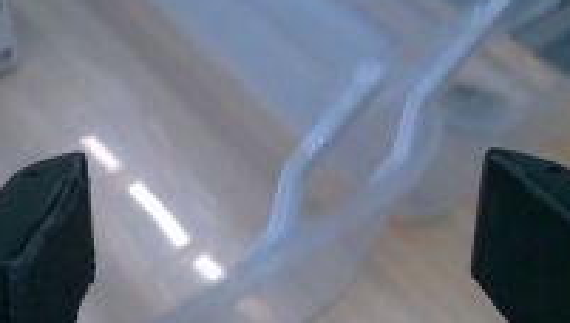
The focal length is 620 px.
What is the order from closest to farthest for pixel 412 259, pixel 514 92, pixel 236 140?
pixel 412 259 < pixel 236 140 < pixel 514 92

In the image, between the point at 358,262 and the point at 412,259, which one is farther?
the point at 412,259

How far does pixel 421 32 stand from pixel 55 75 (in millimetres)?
237

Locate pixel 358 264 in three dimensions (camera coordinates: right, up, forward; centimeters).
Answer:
(3.3, -4.7, 28.7)

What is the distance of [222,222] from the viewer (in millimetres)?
303

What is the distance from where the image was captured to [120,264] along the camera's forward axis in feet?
0.919

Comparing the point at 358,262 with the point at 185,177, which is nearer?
the point at 358,262

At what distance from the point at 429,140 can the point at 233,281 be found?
99 mm

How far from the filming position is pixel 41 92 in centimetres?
34.1

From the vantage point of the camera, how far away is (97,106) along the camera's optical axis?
340mm

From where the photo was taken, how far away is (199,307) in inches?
6.92

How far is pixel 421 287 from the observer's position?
300 mm

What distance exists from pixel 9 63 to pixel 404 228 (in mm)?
236

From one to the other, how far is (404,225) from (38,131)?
0.199m

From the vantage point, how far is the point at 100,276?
0.275 metres

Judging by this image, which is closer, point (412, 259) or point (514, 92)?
point (412, 259)

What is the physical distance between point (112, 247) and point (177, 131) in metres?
0.080

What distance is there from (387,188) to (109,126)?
0.574 ft

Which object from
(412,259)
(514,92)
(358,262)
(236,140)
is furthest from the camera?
(514,92)

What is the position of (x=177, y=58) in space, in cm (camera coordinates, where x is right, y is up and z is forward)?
(-6.7, 6.4, 37.6)

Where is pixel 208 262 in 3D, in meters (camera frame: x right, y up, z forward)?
(-0.036, -0.047, 0.288)

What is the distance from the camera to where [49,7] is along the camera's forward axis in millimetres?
389

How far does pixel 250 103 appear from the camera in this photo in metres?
0.360
